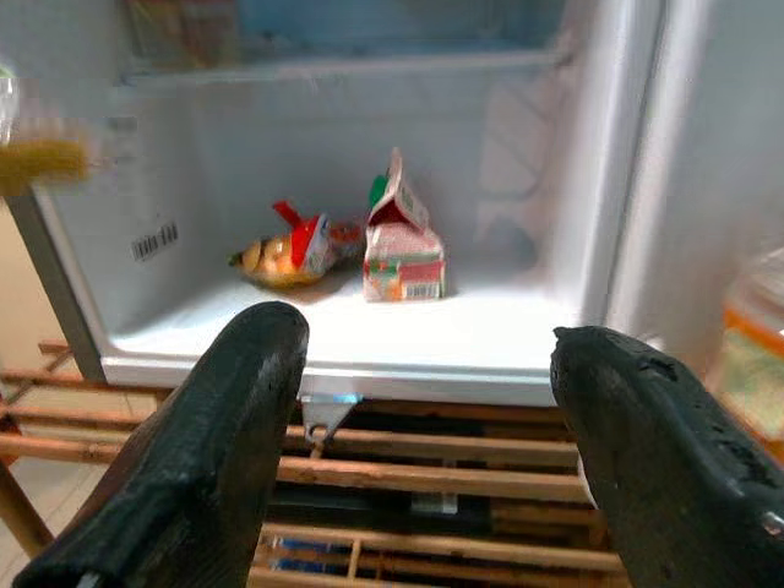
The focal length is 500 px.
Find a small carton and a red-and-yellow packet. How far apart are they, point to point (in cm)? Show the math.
Small carton: at (401, 245), depth ≈ 41.1 cm
Red-and-yellow packet: at (288, 255), depth ≈ 43.0 cm
Offset in the image plane ≈ 9.7 cm
Depth offset = 43.0 − 41.1 = 1.9 cm
Total distance = √(offset in the image plane² + depth offset²) = √(9.7² + 1.9²) = 9.9 cm
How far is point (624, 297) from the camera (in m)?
0.298
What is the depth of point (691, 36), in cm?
22.2
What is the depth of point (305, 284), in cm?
46.9
